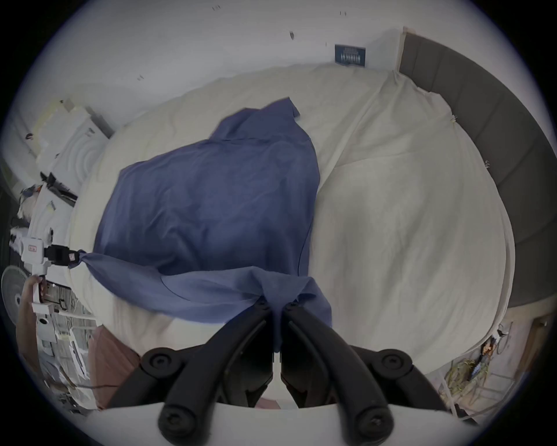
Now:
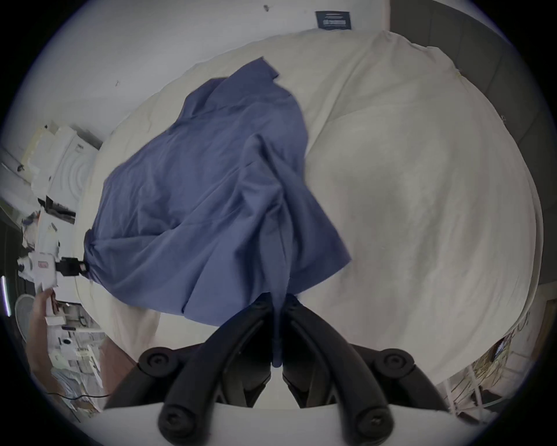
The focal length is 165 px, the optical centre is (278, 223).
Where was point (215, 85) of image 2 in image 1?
[247, 116]
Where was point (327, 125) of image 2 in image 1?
[334, 171]
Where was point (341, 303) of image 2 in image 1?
[333, 300]
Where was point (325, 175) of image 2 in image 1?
[329, 211]
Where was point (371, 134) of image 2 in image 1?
[365, 182]
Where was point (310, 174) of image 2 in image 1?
[318, 209]
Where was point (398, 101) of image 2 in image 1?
[392, 152]
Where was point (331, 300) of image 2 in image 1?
[326, 297]
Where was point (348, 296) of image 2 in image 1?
[338, 295]
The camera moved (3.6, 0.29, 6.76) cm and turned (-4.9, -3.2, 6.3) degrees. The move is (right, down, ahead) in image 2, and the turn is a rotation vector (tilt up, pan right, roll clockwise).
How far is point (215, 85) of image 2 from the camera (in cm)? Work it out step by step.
In image 1: (247, 116)
Lens distortion: too large to triangulate
Estimated depth ≈ 22.0 cm
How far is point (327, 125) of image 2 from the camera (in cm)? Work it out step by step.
In image 1: (334, 171)
Lens distortion: too large to triangulate
Estimated depth ≈ 17.7 cm
